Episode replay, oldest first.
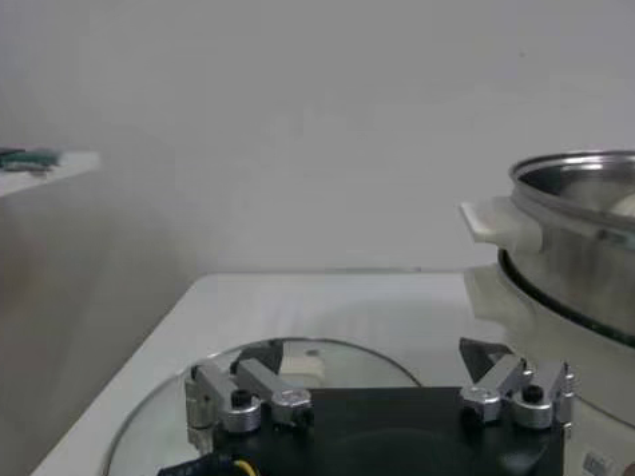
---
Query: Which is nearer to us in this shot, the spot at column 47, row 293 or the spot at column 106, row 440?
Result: The spot at column 106, row 440
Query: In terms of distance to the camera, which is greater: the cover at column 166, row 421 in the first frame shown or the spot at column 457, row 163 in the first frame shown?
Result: The spot at column 457, row 163 in the first frame shown
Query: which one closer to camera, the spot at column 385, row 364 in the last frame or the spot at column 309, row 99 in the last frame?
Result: The spot at column 385, row 364 in the last frame
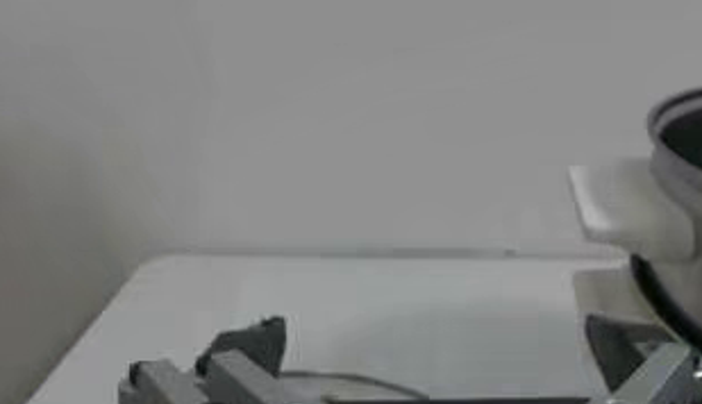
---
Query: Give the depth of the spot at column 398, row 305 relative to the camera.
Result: 648 mm
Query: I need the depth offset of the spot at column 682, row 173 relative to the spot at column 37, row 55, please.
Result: -404 mm
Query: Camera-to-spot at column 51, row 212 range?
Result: 765 mm
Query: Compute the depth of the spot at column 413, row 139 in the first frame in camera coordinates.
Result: 639 mm
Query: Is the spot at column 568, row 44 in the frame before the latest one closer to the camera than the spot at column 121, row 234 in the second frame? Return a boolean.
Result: True
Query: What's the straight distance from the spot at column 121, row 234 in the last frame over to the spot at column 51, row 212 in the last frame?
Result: 73 mm
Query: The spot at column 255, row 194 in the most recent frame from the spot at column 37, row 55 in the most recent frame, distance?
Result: 239 mm
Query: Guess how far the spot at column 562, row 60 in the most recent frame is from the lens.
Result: 654 mm
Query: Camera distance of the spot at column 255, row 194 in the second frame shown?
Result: 735 mm
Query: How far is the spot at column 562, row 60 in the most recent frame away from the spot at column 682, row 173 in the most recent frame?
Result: 375 mm
